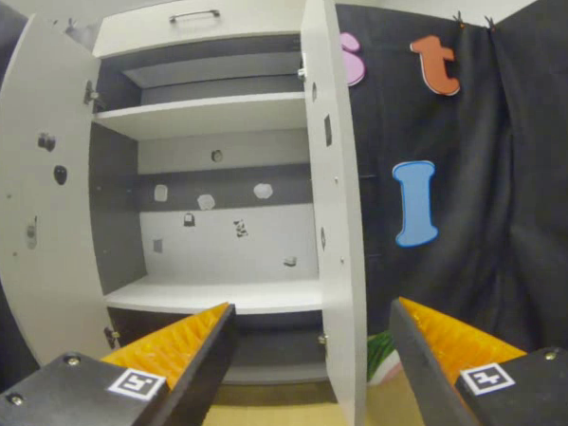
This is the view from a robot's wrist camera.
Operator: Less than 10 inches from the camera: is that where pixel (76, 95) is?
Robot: No
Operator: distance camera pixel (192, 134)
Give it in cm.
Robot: 76.0 centimetres
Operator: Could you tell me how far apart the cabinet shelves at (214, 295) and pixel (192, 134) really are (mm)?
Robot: 467 millimetres
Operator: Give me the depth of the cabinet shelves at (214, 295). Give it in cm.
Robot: 65.4 centimetres
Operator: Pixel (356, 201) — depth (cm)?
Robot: 29.2 centimetres
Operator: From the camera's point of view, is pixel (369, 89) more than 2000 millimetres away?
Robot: No
